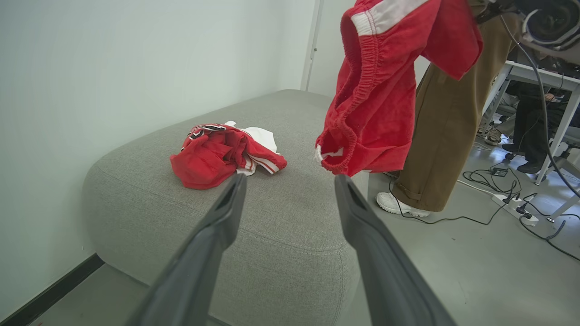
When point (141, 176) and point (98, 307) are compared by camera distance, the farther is point (98, 307).
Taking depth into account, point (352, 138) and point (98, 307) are 64.9 centimetres apart.
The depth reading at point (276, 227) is 34.4 centimetres.
